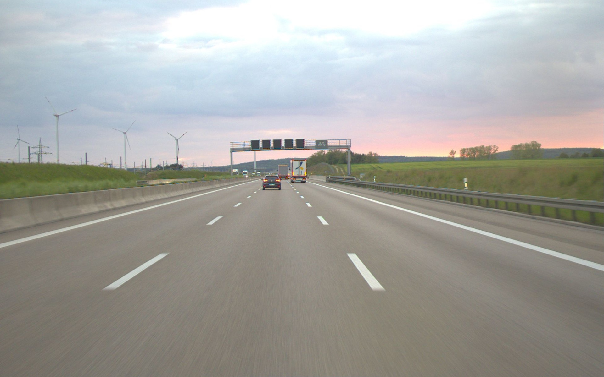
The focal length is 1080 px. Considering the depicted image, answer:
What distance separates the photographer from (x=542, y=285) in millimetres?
14711

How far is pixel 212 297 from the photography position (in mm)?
13014

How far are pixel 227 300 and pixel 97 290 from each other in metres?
2.00

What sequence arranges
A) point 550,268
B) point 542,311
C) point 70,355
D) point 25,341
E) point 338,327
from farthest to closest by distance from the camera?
point 550,268
point 542,311
point 338,327
point 25,341
point 70,355

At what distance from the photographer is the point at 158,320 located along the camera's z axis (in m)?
10.9

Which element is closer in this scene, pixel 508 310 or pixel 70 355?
pixel 70 355

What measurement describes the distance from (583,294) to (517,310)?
6.10ft

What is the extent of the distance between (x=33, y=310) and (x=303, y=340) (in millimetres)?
3503

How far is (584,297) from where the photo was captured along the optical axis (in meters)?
13.1

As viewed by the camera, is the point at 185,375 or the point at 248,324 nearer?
the point at 185,375

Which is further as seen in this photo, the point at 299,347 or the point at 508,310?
the point at 508,310

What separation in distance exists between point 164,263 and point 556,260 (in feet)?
22.1

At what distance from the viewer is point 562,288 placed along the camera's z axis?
14.1 metres

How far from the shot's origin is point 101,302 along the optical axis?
1242 cm

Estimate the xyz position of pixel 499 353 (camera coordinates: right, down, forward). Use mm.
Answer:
(1666, 1403, 9009)

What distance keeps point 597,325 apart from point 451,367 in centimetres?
298

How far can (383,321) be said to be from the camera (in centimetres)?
1082

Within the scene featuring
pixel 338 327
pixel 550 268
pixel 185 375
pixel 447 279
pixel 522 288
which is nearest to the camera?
pixel 185 375

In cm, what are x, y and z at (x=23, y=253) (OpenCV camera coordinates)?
(-501, 124, 1949)

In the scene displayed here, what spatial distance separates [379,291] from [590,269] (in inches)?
195

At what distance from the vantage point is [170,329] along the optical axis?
33.8 feet

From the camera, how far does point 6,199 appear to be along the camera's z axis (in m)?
27.0

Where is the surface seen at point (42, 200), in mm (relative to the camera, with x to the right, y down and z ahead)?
(-7375, 456, 30925)
